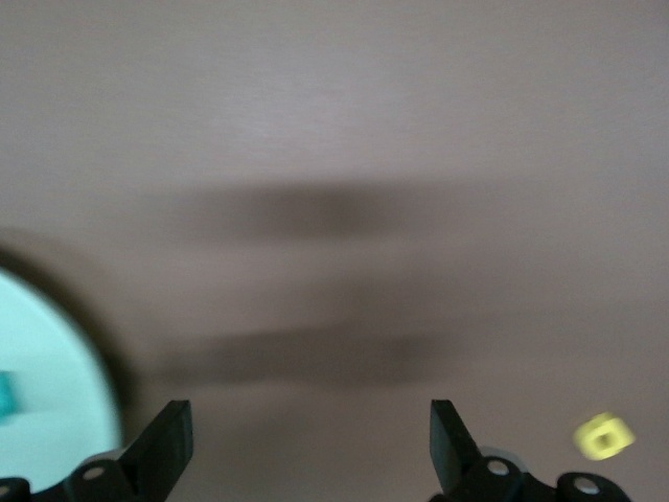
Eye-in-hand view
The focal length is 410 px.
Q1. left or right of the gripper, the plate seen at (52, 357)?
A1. left

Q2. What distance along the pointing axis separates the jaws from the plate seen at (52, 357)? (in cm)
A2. 5 centimeters

